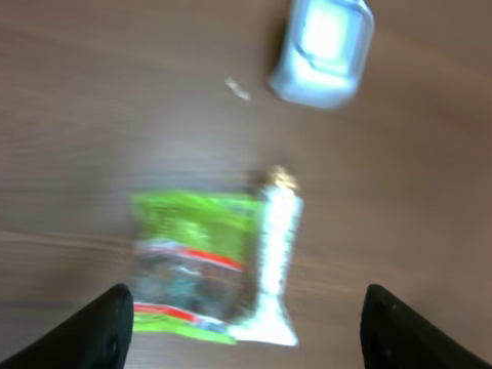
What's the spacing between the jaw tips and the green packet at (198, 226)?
287 mm
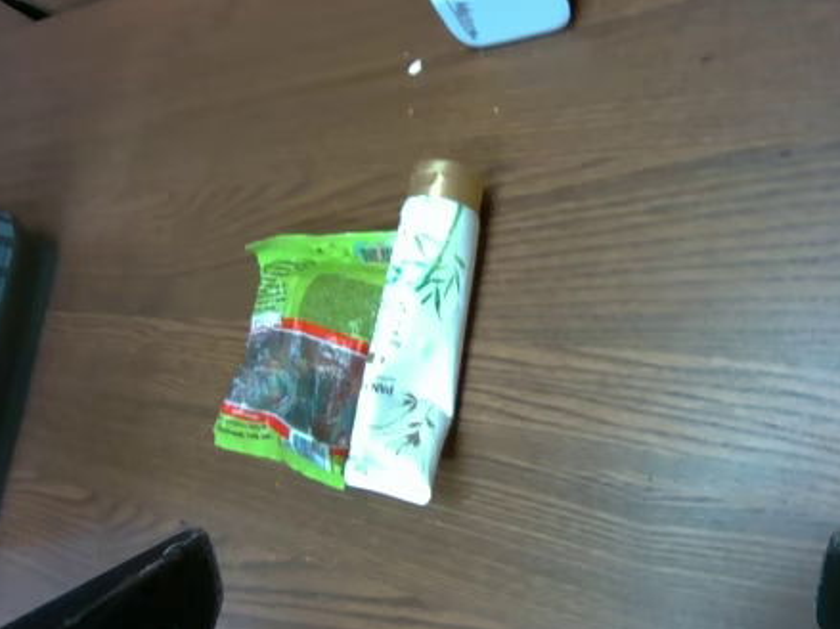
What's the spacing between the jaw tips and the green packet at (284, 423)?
371 mm
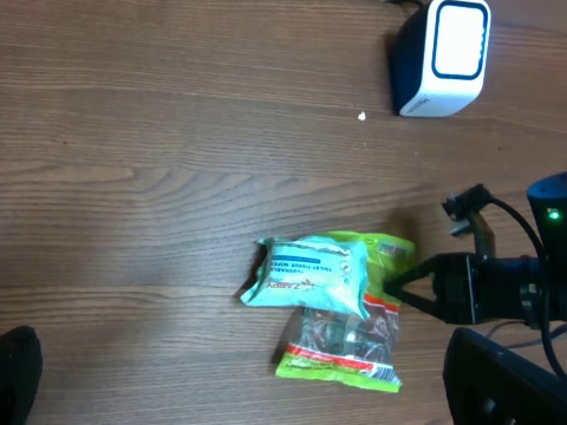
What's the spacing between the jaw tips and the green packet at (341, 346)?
347 mm
